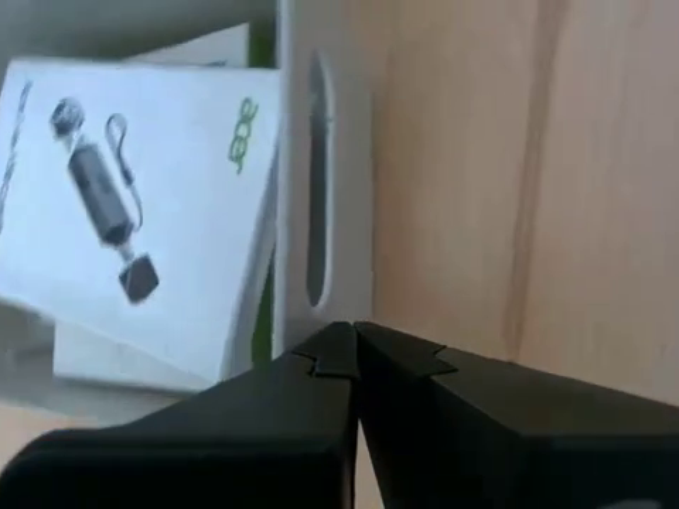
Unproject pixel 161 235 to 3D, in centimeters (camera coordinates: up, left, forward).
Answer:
(0.6, 5.2, 13.0)

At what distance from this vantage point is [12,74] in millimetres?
147

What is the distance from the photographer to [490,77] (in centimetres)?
15.3

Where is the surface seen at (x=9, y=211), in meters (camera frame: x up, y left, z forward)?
(0.015, 0.115, 0.149)

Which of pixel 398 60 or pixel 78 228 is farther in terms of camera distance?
pixel 398 60

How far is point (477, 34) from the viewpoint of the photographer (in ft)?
0.508

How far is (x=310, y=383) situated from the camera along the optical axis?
0.198 ft

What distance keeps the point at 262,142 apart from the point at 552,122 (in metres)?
0.091

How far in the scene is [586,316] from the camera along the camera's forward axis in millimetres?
143

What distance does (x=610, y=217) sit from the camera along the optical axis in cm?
14.1

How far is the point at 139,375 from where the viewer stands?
0.448 feet

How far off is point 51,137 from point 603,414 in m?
0.161

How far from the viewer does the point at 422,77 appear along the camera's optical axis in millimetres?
161

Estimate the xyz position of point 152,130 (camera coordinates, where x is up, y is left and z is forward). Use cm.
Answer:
(3.6, 5.5, 13.0)

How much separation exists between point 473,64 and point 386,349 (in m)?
0.116

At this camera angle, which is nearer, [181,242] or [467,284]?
[181,242]

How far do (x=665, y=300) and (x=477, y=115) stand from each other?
78mm

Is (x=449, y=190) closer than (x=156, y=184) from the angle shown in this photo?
No

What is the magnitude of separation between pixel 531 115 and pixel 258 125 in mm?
87

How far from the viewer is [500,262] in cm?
15.1

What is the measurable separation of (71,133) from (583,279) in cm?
16.5
